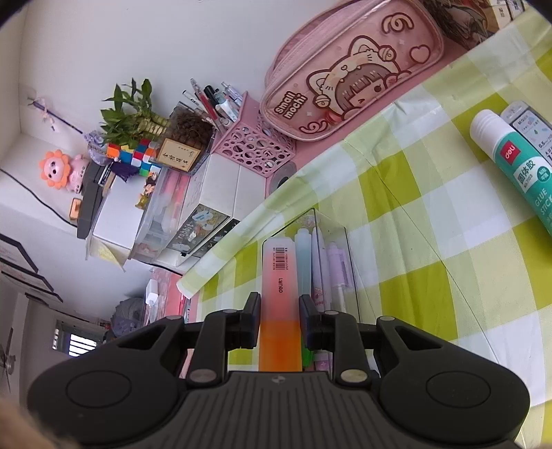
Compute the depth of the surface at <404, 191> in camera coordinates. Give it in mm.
193

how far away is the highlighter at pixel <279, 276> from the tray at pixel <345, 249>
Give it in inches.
3.6

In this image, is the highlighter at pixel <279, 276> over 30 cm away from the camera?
no

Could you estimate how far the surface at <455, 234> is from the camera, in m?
0.148

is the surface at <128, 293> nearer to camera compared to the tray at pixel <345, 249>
no

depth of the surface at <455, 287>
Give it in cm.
13.7

